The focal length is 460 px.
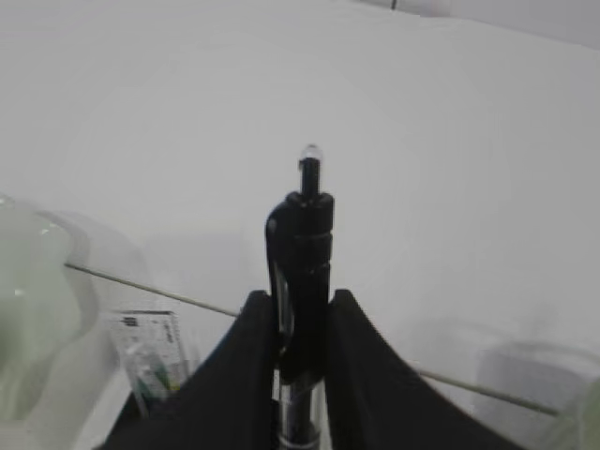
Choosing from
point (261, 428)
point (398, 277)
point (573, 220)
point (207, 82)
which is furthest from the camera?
point (207, 82)

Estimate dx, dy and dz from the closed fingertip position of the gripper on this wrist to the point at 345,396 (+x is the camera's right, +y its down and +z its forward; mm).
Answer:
(9, 10, -36)

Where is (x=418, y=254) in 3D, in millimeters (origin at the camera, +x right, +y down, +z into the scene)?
(107, 43, 421)

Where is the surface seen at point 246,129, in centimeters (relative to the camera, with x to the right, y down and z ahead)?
(-6.2, -8.6, 51.5)

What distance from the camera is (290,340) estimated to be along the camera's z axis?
115mm

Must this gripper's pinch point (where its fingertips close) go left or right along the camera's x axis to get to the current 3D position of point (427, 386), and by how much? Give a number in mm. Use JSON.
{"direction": "right", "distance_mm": 22}

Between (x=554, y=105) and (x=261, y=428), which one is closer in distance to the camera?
(x=261, y=428)

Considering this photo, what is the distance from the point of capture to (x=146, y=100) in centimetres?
53.2

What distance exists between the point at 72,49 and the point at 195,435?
0.631 m

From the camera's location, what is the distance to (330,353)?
0.104m

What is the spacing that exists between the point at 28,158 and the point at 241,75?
259 mm

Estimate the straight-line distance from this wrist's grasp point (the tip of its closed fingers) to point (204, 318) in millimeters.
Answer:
259

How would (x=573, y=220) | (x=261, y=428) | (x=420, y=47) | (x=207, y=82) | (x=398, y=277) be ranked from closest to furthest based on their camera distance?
(x=261, y=428) < (x=398, y=277) < (x=573, y=220) < (x=207, y=82) < (x=420, y=47)

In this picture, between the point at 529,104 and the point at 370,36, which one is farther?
the point at 370,36

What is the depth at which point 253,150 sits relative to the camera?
0.494 metres

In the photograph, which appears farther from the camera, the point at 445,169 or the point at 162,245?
the point at 445,169

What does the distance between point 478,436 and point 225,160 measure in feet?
1.435

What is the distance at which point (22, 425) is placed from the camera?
0.980 ft

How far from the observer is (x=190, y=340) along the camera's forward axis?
349 mm

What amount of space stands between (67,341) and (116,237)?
0.097 meters

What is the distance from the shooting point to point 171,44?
0.612 m

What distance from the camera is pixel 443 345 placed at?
0.364m

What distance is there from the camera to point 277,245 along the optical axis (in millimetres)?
110

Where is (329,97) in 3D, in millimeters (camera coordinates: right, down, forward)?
(35, -135, 569)

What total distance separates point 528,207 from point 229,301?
317 mm

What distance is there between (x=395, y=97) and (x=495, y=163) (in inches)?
5.87

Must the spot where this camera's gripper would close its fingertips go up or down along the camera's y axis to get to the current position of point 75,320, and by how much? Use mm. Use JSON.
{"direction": "down", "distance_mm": 48}
